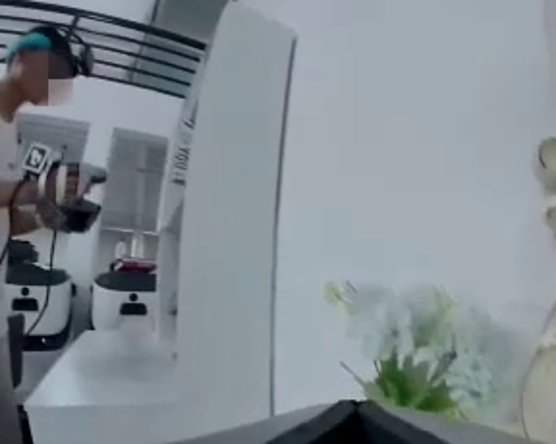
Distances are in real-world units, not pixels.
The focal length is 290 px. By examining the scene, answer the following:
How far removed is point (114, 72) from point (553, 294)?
12.417ft

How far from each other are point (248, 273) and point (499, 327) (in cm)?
62.3

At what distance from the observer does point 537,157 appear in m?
0.199

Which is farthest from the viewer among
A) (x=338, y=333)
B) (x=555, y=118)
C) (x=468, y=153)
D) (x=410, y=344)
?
(x=338, y=333)

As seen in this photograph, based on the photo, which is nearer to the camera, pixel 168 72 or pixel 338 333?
pixel 338 333

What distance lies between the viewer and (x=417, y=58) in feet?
1.422

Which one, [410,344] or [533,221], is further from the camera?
[533,221]

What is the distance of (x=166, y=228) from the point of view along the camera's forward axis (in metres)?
1.346

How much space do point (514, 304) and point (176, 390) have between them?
73.6 centimetres

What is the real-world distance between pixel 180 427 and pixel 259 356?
0.274 meters

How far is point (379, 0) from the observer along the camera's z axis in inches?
22.20

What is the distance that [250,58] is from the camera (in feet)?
2.885

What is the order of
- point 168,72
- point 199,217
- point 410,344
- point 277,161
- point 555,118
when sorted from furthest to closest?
point 168,72, point 277,161, point 199,217, point 555,118, point 410,344

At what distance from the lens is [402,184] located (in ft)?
1.405

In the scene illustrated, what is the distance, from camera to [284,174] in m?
0.838

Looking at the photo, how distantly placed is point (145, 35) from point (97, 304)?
2.925 metres

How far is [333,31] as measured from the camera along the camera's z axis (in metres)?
0.730

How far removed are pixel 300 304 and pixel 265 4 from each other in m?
1.636

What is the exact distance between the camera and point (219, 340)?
71.4cm

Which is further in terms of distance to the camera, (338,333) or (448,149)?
(338,333)

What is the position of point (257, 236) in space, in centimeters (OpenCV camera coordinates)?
(-5.6, 3.9, 80.9)

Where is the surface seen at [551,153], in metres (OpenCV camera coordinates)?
(0.235, -0.071, 0.186)

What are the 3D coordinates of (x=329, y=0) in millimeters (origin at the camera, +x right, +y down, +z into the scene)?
(119, -680, 794)
